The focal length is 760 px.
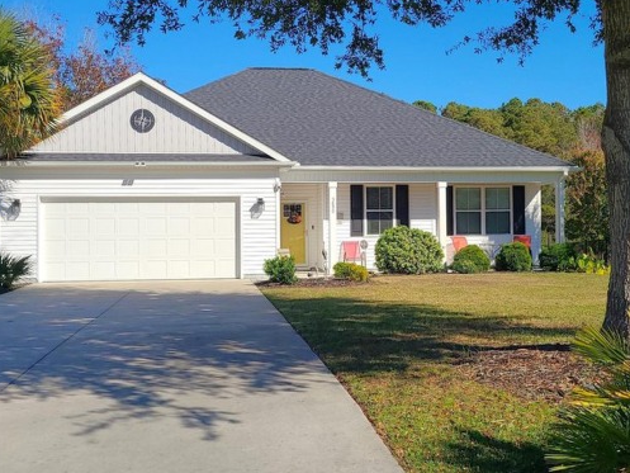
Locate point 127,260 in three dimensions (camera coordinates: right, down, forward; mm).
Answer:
(-4678, 601, 18940)

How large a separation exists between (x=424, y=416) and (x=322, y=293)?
10.1 m

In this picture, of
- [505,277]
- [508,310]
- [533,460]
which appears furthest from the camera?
[505,277]

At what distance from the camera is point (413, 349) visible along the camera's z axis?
28.3ft

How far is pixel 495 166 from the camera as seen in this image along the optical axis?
2127 centimetres

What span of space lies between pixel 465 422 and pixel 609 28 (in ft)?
12.7

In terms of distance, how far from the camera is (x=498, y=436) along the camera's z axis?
5.11 metres

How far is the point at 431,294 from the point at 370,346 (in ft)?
21.6

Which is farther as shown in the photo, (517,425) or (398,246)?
(398,246)

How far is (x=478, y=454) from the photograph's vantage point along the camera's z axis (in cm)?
477

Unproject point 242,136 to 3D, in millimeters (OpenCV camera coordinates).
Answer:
(-1794, -2484, 18913)

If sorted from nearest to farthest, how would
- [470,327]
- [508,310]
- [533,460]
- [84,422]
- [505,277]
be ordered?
1. [533,460]
2. [84,422]
3. [470,327]
4. [508,310]
5. [505,277]

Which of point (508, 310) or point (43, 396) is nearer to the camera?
point (43, 396)

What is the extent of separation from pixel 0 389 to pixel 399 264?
1478 cm

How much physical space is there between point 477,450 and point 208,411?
216cm

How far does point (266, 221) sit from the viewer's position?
62.8 ft

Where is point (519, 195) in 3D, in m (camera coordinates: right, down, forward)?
(5.95, -1.18, 22.45)

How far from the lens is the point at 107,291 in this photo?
16382mm

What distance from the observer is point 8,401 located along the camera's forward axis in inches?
249

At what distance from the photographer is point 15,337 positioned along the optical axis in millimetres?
9824

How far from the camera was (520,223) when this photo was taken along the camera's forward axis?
2240 centimetres

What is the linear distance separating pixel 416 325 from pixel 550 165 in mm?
12284

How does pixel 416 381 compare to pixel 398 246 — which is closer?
pixel 416 381
